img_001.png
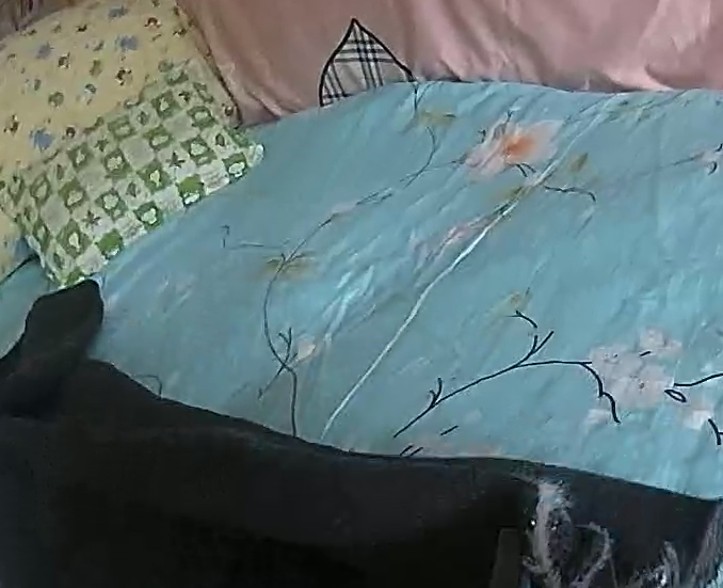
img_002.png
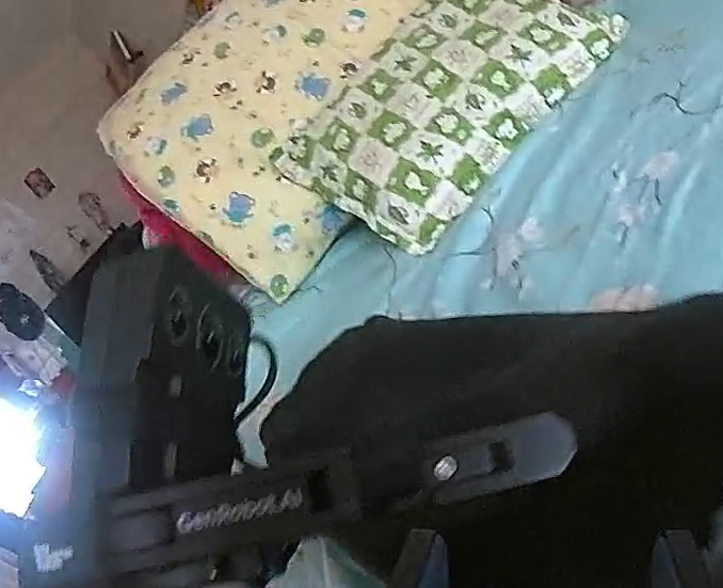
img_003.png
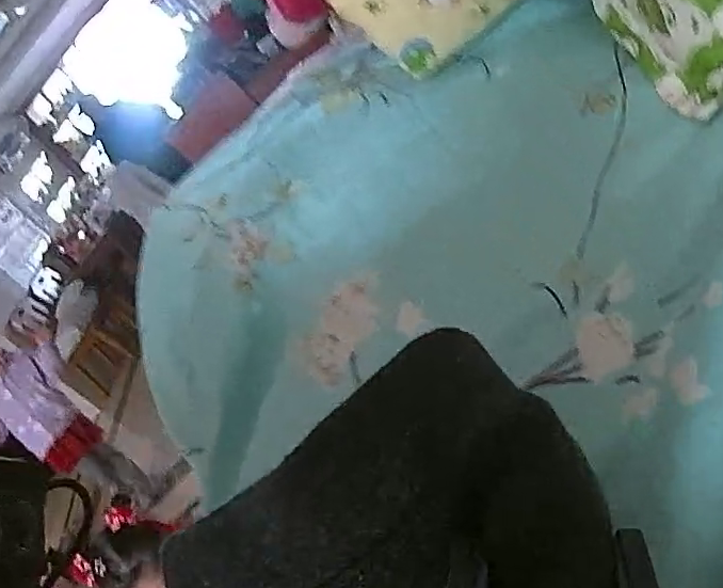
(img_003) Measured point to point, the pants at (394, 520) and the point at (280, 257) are 310 millimetres apart.
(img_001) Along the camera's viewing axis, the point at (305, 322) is 469 millimetres out.
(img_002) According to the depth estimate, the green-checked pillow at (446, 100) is 656 millimetres from the camera.
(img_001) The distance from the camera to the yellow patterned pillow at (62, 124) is 921 millimetres.
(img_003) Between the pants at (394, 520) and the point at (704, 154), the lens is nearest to the pants at (394, 520).
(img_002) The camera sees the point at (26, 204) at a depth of 2911 millimetres.
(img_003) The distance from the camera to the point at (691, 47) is 263 millimetres.
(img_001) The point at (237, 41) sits 949 millimetres from the camera.
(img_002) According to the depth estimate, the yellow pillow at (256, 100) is 750 millimetres from the camera.
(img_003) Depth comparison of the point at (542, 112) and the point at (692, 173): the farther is the point at (542, 112).
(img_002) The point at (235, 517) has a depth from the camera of 155 millimetres.
